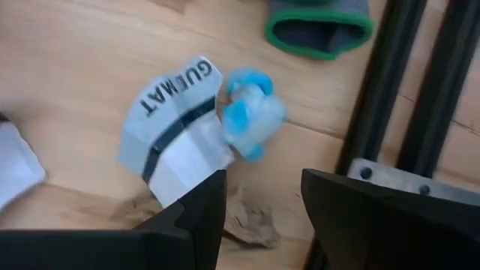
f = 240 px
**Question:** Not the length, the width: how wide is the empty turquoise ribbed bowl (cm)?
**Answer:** not in frame

